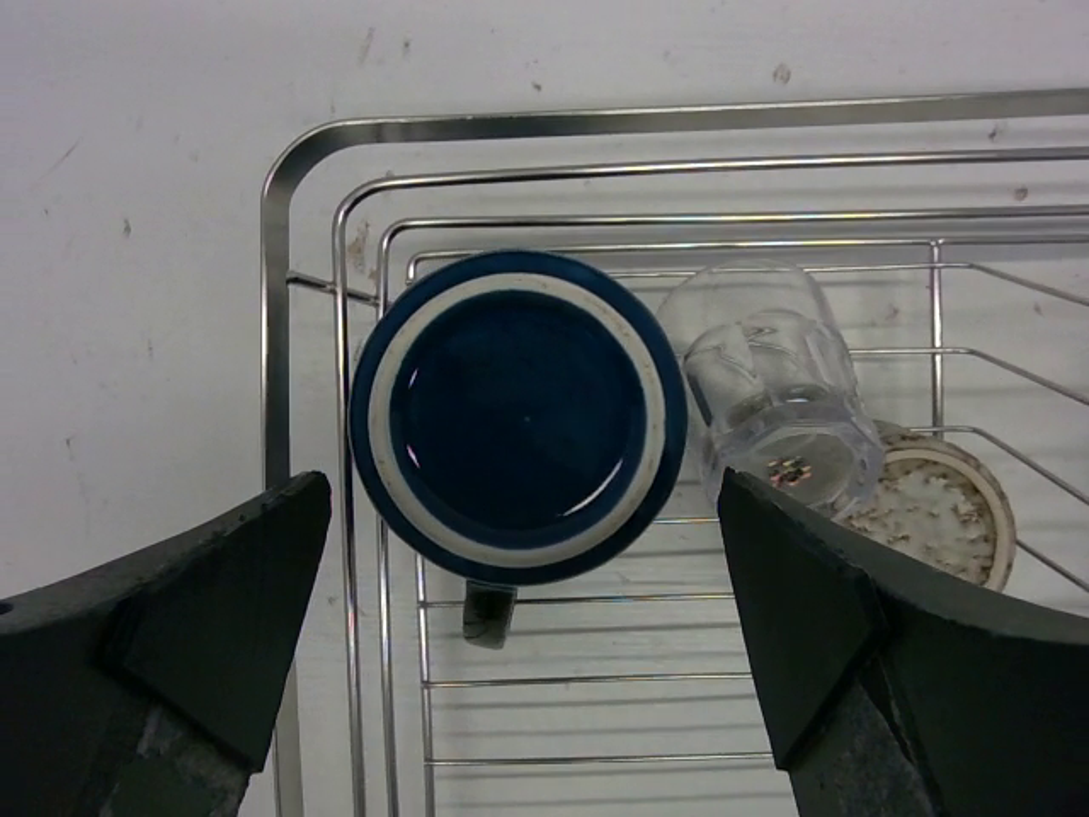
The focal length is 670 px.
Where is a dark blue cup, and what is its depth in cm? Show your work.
Position in the image: (519, 416)
Edge pixels: (422, 279), (615, 556)
Span in pixels = √((615 - 422)² + (556 - 279)²) = 338 px
True span ≈ 8.1 cm
Distance = focal length · true span / span in pixels = 670 · 8.1 / 338 = 16.1 cm
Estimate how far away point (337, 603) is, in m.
0.270
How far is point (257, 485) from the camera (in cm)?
26.9
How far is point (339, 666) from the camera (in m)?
0.270
